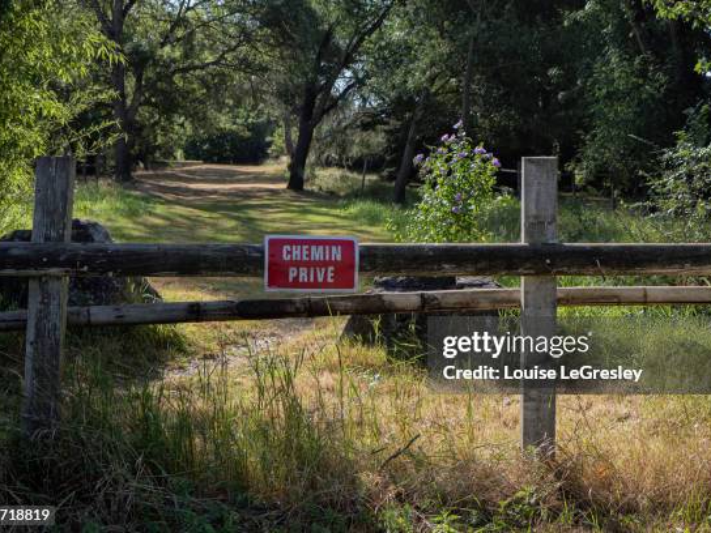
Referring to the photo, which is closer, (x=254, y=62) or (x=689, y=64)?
(x=689, y=64)

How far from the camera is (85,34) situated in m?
7.83

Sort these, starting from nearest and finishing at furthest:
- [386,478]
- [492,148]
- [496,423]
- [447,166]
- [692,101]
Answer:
1. [386,478]
2. [496,423]
3. [447,166]
4. [692,101]
5. [492,148]

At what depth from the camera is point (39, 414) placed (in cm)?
368

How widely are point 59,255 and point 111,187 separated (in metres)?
21.2

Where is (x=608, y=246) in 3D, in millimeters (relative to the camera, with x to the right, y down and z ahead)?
(1279, -102, 3918)

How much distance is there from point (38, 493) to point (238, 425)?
3.16 ft

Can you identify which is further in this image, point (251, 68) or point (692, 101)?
point (251, 68)

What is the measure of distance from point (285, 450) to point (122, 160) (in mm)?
27298

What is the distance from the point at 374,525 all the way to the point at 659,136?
1801 cm

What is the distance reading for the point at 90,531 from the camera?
10.3 feet

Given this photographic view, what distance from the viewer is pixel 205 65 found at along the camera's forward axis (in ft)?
92.5

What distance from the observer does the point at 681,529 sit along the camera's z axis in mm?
3344

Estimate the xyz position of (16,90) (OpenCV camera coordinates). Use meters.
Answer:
(-3.02, -1.57, 6.91)

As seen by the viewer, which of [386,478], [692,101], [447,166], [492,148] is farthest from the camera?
[492,148]

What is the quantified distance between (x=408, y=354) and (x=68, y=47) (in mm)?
4594

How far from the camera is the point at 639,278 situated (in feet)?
27.1

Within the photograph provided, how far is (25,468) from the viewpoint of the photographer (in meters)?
3.55

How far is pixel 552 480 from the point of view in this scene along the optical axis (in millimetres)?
3689

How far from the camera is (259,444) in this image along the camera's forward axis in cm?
366

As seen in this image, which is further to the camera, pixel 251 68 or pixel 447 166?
pixel 251 68

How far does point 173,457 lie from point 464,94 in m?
20.0

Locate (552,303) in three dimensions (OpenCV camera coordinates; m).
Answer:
(0.99, 0.19, 3.89)
